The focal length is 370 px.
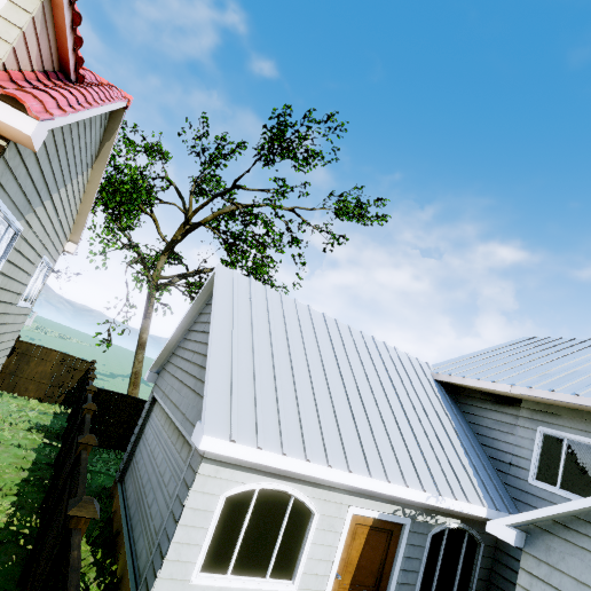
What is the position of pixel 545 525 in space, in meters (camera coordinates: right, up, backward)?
(4.04, -3.71, -5.88)

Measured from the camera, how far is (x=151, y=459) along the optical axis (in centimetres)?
848

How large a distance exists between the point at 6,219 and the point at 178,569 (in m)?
5.95

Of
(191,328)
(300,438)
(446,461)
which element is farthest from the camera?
(191,328)

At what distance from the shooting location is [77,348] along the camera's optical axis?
5044cm

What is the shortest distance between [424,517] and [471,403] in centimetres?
427

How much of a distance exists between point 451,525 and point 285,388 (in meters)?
5.20

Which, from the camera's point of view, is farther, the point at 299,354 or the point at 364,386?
the point at 364,386

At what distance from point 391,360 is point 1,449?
11707mm

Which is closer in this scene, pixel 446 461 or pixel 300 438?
pixel 300 438

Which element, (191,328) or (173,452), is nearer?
(173,452)

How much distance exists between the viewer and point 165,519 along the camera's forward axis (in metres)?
5.92

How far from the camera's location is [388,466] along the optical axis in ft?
23.7

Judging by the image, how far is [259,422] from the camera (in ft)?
19.8

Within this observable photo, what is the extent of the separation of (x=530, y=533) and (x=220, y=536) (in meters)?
5.09

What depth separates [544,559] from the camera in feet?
18.7

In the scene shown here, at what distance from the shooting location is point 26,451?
11.0m

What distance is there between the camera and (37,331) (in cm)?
5385

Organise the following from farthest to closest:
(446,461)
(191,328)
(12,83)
(191,328) > (446,461) > (12,83)

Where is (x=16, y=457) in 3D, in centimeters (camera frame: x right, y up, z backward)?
(-800, -466, -1041)

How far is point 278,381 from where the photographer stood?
707 centimetres

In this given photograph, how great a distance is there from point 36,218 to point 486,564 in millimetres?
12585

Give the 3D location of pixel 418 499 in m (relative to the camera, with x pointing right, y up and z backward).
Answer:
(2.43, -4.05, -7.21)
